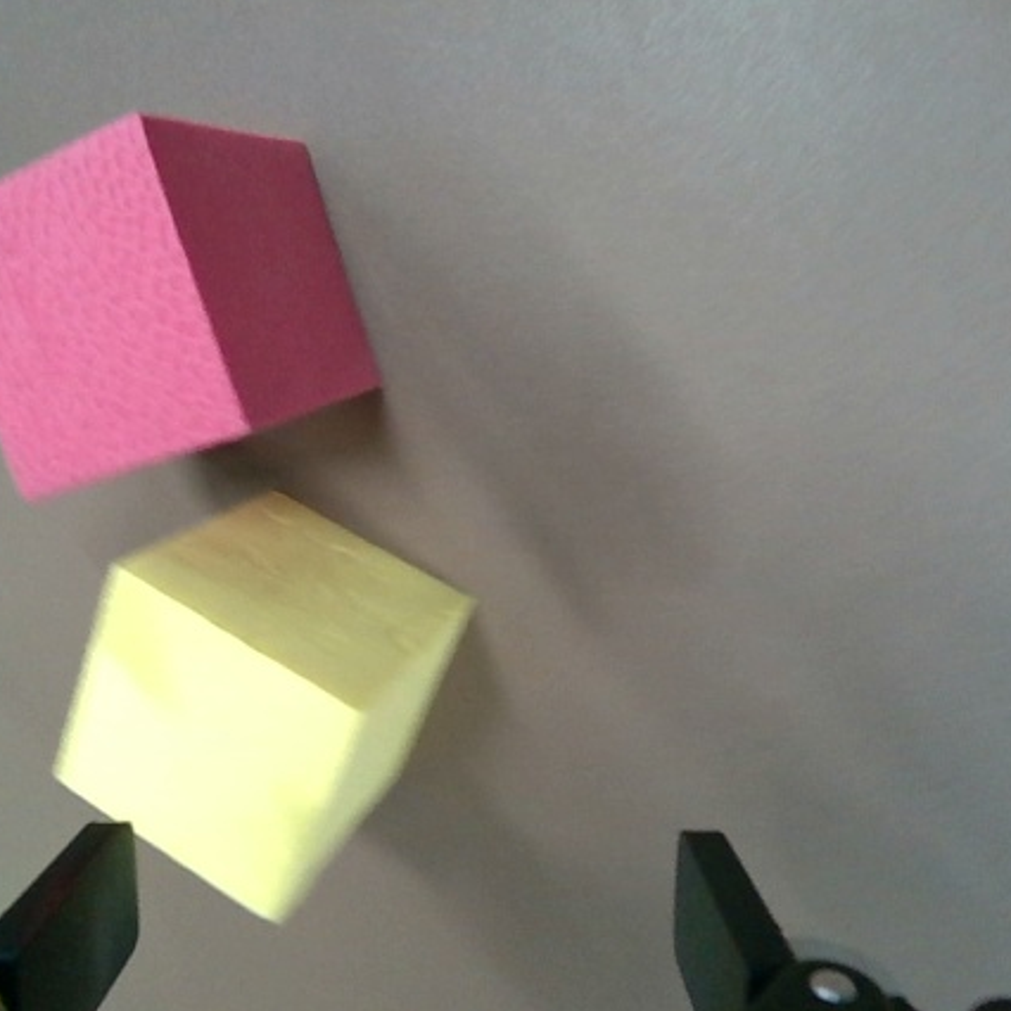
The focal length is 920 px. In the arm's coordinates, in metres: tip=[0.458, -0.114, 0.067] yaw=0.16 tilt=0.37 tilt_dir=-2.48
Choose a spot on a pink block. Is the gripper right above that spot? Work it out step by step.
Pink block: pixel (143, 288)
Where the gripper would land: (519, 701)
Gap right in the image: about -0.053 m
Gap up in the image: about 0.103 m
Image right, in the arm's axes = (cos(yaw), sin(yaw)) = (cos(0.16), sin(0.16)) = (0.987, 0.159)
Image up, in the arm's axes = (-sin(yaw), cos(yaw)) = (-0.159, 0.987)
Move = gap right * image right + gap up * image up = -0.053 * (0.987, 0.159) + 0.103 * (-0.159, 0.987) = (-0.069, 0.093) m
Target = tip + move = (0.458, -0.114) + (-0.069, 0.093) = (0.389, -0.021) m
Length of the move = sqrt((-0.069)^2 + 0.093^2) = 0.116 m
Lined up (within 0.02 m)? 0.116 >= 0.02, so no
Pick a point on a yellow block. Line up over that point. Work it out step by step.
Yellow block: pixel (264, 663)
Where the gripper would land: (519, 701)
Gap right in the image: about -0.033 m
Gap up in the image: about 0.032 m
Image right, in the arm's axes = (cos(yaw), sin(yaw)) = (cos(0.16), sin(0.16)) = (0.987, 0.159)
Image up, in the arm's axes = (-sin(yaw), cos(yaw)) = (-0.159, 0.987)
Move = gap right * image right + gap up * image up = -0.033 * (0.987, 0.159) + 0.032 * (-0.159, 0.987) = (-0.038, 0.026) m
Target = tip + move = (0.458, -0.114) + (-0.038, 0.026) = (0.420, -0.088) m
Length of the move = sqrt((-0.038)^2 + 0.026^2) = 0.046 m
Already lined up (within 0.02 m)? 0.046 >= 0.02, so no
